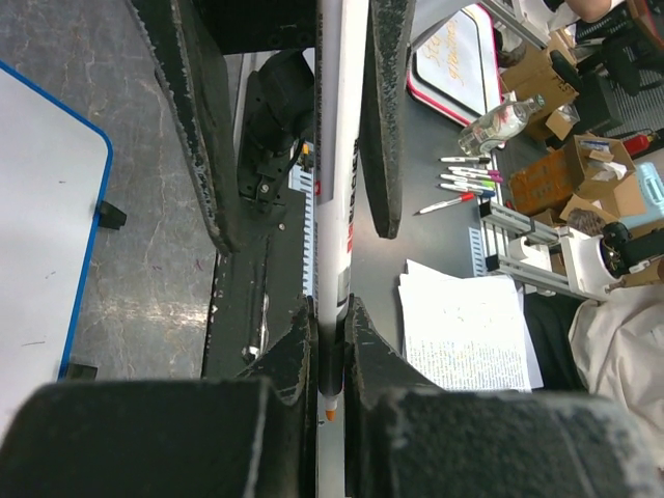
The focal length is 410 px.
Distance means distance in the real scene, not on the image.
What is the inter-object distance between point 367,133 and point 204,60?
0.043m

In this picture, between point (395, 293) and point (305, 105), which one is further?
point (395, 293)

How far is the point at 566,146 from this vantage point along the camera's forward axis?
2392 millimetres

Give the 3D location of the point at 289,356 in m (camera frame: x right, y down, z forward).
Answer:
(-0.011, 0.024, 0.090)

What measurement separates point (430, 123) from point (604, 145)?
6.789ft

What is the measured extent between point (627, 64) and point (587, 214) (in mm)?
2949

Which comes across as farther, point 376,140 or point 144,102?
point 144,102

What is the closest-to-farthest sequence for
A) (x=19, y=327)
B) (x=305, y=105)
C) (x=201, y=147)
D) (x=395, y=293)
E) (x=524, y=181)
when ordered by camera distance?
(x=201, y=147)
(x=19, y=327)
(x=305, y=105)
(x=395, y=293)
(x=524, y=181)

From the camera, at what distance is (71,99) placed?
43.3cm

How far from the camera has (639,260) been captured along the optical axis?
2.764 ft

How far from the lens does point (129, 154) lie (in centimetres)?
45.2

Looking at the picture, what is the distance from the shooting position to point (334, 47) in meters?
0.083

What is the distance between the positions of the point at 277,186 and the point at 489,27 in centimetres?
85.2

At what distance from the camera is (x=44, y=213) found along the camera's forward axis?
342 millimetres

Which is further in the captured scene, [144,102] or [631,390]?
[631,390]

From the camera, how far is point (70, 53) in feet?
1.464

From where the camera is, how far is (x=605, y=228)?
0.890 meters

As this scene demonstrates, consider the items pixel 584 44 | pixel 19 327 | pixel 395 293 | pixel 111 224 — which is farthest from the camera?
pixel 584 44

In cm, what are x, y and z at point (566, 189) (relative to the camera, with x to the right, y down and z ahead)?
(130.0, -34.5, 229.7)

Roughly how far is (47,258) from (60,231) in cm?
2.8

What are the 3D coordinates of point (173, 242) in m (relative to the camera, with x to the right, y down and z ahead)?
(-0.183, -0.009, 0.451)

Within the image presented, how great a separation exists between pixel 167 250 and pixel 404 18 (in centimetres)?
41.0

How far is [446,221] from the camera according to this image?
746mm
